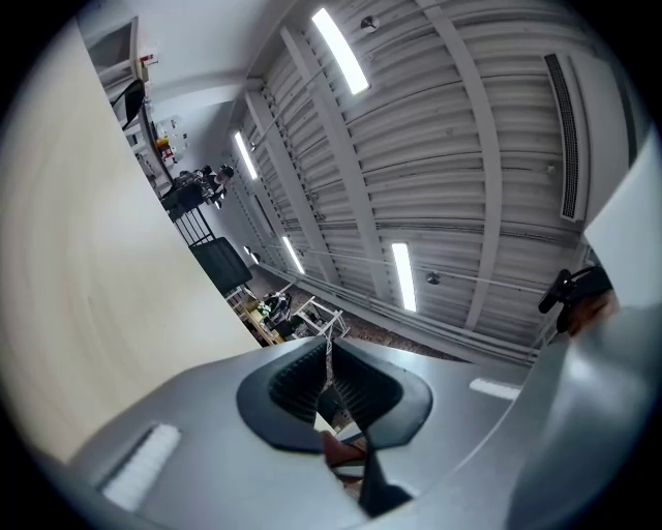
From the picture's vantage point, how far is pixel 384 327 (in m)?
3.116

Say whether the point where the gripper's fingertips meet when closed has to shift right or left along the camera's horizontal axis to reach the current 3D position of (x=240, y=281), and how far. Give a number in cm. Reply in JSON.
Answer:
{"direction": "left", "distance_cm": 70.4}

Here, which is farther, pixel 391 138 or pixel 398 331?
pixel 398 331

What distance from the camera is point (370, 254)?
2736 millimetres

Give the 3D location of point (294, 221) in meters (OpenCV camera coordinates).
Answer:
(-0.981, -1.157, 4.280)

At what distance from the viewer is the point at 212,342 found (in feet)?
0.836

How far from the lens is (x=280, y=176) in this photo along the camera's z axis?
9.969ft

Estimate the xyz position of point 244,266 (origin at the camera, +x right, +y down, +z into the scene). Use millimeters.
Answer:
(-702, 39, 1210)

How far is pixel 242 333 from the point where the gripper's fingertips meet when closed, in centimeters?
59.0

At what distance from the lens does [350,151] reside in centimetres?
200.4

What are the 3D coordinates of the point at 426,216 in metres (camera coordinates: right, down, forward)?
(1.328, -0.614, 1.885)

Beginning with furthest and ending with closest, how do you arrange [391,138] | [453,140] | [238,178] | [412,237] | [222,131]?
[238,178] → [222,131] → [412,237] → [391,138] → [453,140]

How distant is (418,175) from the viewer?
5.425ft

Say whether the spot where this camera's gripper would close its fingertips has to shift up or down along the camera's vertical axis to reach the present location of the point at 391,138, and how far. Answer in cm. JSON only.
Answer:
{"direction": "up", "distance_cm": 160.6}

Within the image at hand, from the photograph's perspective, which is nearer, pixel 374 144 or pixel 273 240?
pixel 374 144

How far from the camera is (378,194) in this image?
2.217 m

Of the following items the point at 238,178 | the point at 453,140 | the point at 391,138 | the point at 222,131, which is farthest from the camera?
the point at 238,178

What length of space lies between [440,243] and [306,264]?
3.774 meters

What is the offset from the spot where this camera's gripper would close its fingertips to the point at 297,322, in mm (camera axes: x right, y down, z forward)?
(-533, 953, 2362)

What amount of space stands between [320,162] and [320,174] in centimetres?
24.1

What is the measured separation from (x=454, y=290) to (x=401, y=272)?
1120mm

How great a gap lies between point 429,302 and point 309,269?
3512 mm

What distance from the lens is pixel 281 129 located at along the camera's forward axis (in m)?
2.625

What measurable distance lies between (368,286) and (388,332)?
117.3 centimetres

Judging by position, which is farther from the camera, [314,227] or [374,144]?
[314,227]

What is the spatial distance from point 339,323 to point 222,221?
16.528 ft

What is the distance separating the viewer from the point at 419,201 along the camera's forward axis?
6.032ft
